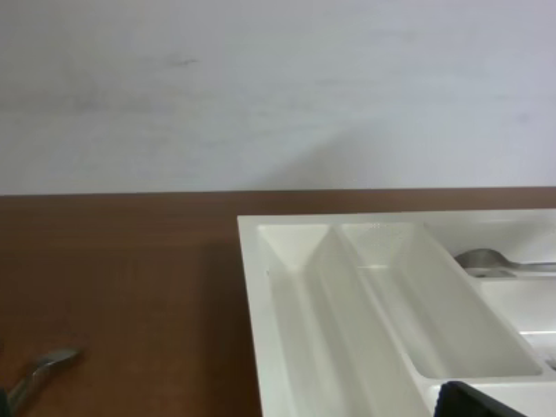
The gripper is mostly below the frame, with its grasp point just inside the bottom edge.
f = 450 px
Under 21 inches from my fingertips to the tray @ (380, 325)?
Yep
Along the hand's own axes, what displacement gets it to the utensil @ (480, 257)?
Right by 9.9 inches, down by 5.0 inches, forward by 12.6 inches
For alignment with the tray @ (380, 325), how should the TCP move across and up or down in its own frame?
Right by 4.2 inches, down by 4.3 inches
